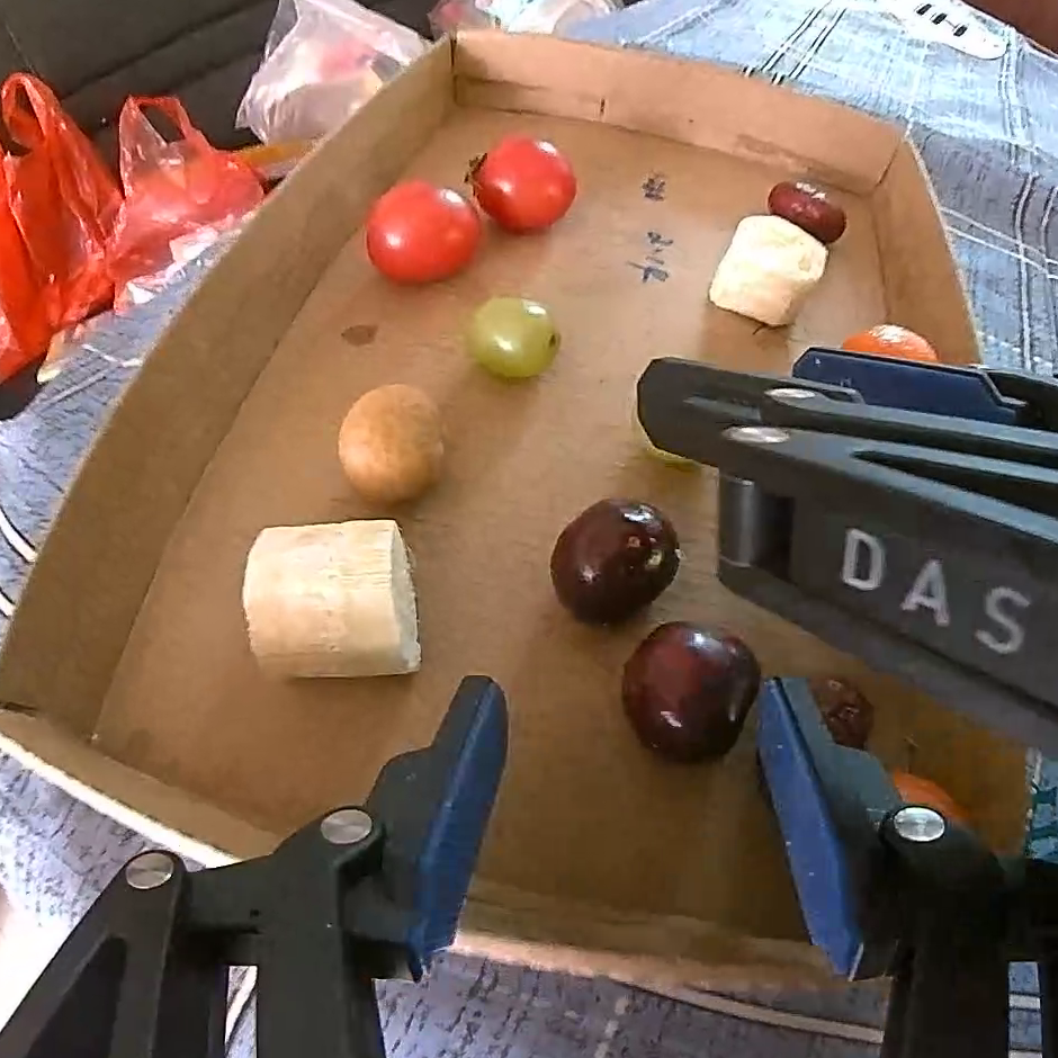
Q1. check: width of the green grape at column 511, row 335 < 1 centimetre?
(a) Yes
(b) No
A1. (b) No

Q2. how far between the cardboard box at column 131, row 691 and the green grape at column 511, row 335
(a) 6.4 centimetres
(b) 27.0 centimetres
(c) 3.1 centimetres
(d) 13.2 centimetres
A2. (d) 13.2 centimetres

Q3. depth from camera for the green grape at column 511, row 335
(a) 17.5 centimetres
(b) 32.0 centimetres
A3. (a) 17.5 centimetres

